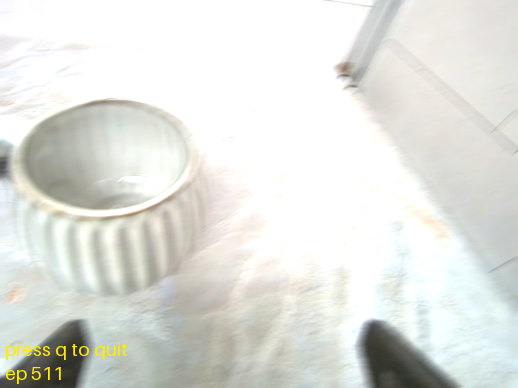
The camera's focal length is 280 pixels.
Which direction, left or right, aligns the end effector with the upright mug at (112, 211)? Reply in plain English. Left, judging by the image.
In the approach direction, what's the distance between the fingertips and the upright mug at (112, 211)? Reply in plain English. 3.7 centimeters forward.
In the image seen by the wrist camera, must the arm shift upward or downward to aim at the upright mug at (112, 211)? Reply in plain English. Up, toward the upright mug at (112, 211).
